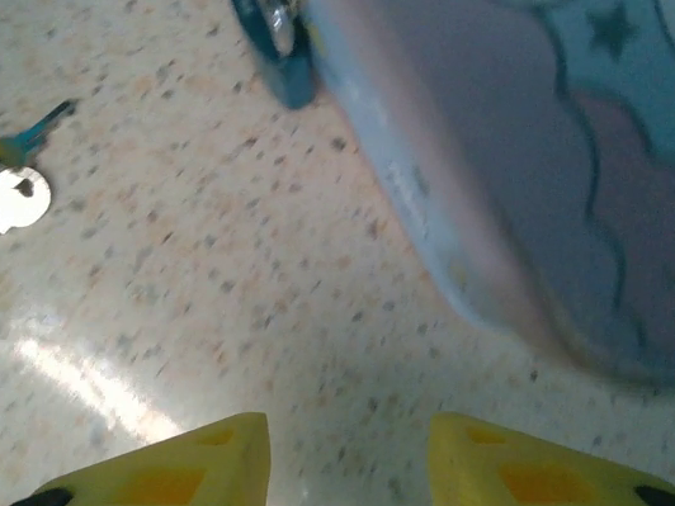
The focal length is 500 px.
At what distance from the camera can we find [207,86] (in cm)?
13.2

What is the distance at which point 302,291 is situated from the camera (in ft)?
0.415

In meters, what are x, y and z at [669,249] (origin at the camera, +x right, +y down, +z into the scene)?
(0.084, -0.001, 0.124)

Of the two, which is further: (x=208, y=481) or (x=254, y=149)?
(x=254, y=149)

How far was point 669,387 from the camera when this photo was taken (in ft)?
0.400

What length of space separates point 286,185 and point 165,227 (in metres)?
0.033

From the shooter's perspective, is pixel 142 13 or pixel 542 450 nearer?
pixel 542 450

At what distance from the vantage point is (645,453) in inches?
4.76

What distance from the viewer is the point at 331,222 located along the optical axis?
128 mm

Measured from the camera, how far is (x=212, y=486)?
65 millimetres

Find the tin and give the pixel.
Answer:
(504, 135)

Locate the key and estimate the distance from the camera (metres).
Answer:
(13, 195), 0.130 metres

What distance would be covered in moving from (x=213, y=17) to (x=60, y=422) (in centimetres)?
11.3

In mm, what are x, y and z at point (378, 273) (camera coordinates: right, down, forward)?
(10, 5, 126)

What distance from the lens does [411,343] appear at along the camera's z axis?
0.409 ft

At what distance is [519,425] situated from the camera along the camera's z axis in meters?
0.122

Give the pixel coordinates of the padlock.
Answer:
(277, 20)

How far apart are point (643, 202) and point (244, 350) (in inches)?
4.24

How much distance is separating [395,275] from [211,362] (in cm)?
5.1

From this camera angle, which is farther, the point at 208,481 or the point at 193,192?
the point at 193,192
